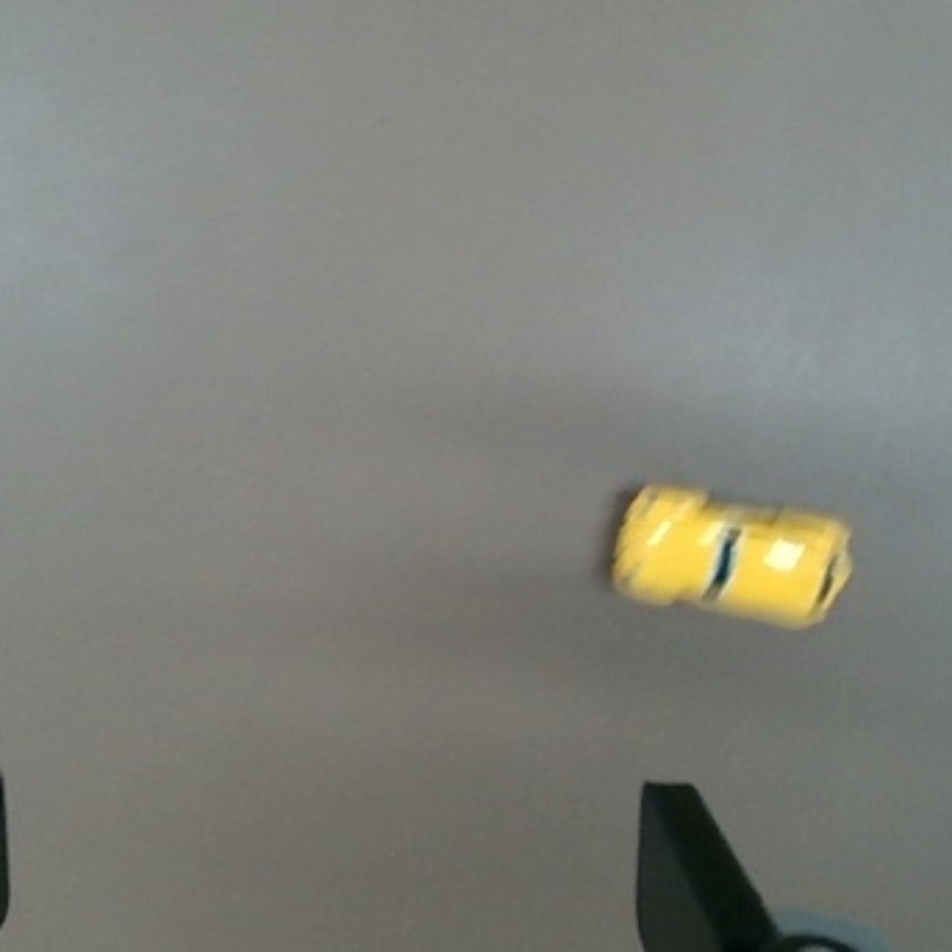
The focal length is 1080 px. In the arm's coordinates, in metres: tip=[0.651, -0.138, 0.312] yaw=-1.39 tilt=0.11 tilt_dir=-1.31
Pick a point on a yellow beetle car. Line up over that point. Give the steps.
Yellow beetle car: at (775, 567)
Where the gripper would land: (291, 519)
Error right in the picture ≈ 0.210 m
Error up in the picture ≈ -0.024 m
Picture right, in the arm's axes = (cos(yaw), sin(yaw)) = (cos(-1.39), sin(-1.39)) = (0.180, -0.984)
Picture up, in the arm's axes = (-sin(yaw), cos(yaw)) = (0.984, 0.180)
Move = error right × picture right + error up × picture up = 0.210 × (0.180, -0.984) + (-0.024) × (0.984, 0.180) = (0.014, -0.211) m
Target = tip + move = (0.651, -0.138) + (0.014, -0.211) = (0.665, -0.349) m
Distance to move = √(0.014² + (-0.211)²) = 0.211 m
Lined up already (within 0.02 m)? 0.211 ≥ 0.02, so no
